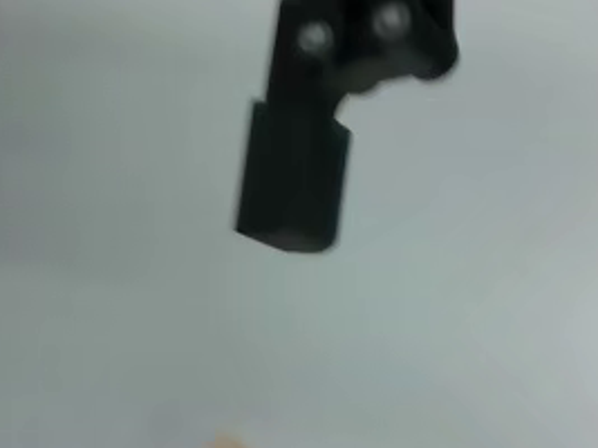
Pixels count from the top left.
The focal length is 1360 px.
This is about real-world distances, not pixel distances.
Measured point to point, the point at (133, 240) and the point at (137, 101) are 4.2 centimeters apart.
From the viewpoint of this photo, the point at (514, 348) is 32.9 centimeters away.
Going straight from the point at (59, 104) to the point at (339, 254) covers 8.0 centimeters.
The point at (126, 86) lies at a distance from the point at (514, 348) of about 11.6 centimeters.
